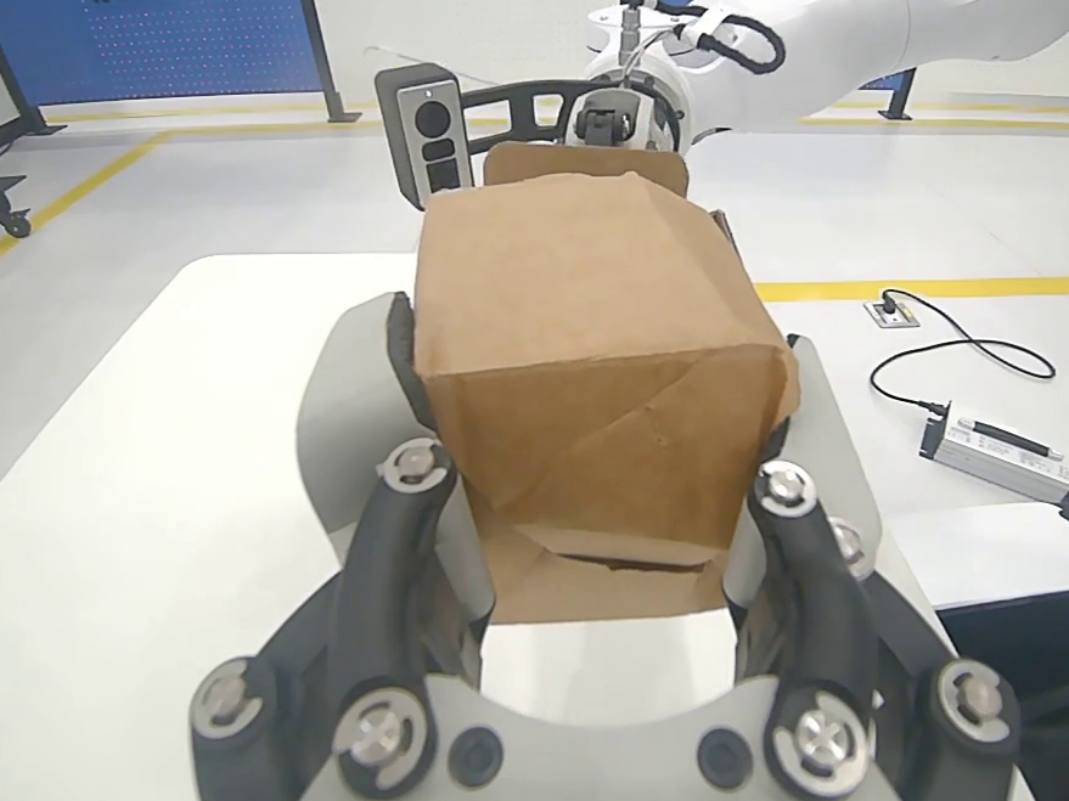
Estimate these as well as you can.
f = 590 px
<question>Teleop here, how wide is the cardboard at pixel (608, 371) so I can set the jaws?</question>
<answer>0.063 meters.</answer>
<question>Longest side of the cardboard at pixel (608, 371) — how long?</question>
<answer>0.098 meters.</answer>
